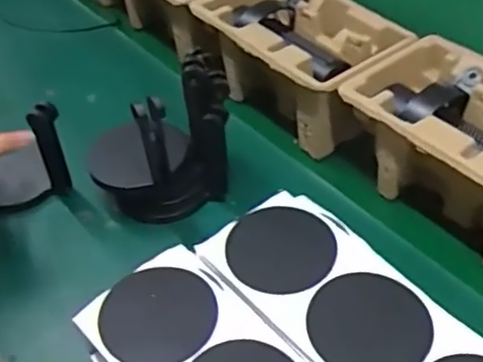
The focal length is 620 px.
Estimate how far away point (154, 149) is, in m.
0.559
